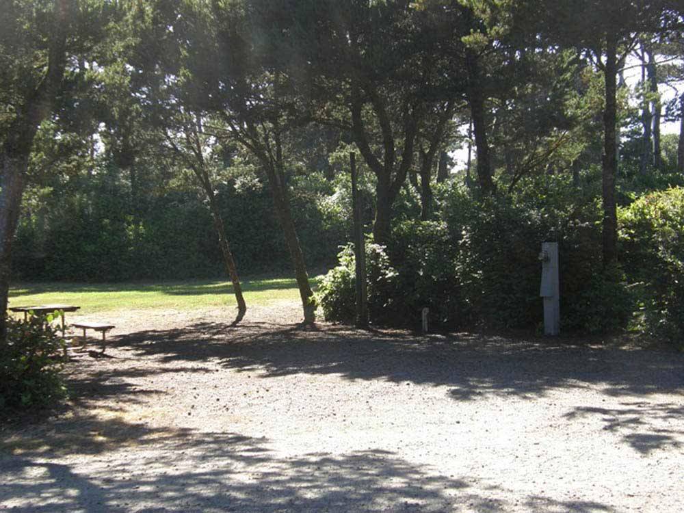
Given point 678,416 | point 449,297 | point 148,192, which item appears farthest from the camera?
point 148,192

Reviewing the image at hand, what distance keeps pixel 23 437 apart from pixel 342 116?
11830mm

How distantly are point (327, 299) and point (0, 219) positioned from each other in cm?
986

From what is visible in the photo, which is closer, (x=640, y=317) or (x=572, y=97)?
(x=640, y=317)

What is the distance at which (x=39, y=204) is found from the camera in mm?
24031

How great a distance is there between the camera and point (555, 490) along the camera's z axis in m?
4.41

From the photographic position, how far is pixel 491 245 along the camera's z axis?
13227 millimetres

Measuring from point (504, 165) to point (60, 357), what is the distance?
1863 centimetres

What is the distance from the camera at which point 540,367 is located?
9.61 metres

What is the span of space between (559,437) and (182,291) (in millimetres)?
25866

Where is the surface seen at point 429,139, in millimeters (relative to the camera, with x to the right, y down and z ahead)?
(2263, -3044, 18609)

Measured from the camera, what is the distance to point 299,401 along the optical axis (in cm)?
813

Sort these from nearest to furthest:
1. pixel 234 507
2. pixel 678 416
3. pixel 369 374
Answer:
pixel 234 507 < pixel 678 416 < pixel 369 374

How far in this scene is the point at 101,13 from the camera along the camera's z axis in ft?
33.6

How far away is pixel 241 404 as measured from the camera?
8172 millimetres

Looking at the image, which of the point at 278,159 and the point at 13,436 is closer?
the point at 13,436

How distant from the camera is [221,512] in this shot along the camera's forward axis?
13.5 feet

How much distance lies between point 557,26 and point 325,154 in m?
10.2

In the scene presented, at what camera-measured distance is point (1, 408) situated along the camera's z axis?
24.3ft

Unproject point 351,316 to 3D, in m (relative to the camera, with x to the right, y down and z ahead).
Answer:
(0.23, 1.41, 16.89)

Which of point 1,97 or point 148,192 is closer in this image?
point 1,97

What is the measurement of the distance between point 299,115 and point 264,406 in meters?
9.06

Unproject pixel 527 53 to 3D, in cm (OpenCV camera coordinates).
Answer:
(380, -417, 1469)
